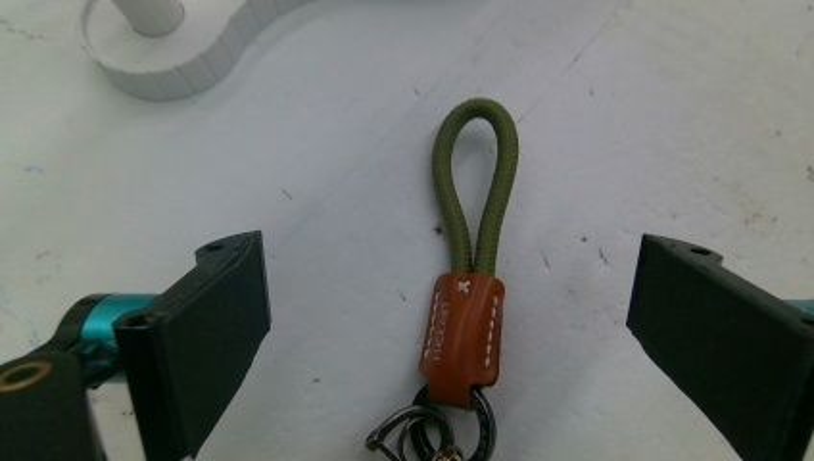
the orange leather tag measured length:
4 centimetres
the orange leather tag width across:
2 centimetres
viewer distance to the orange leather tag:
12 centimetres
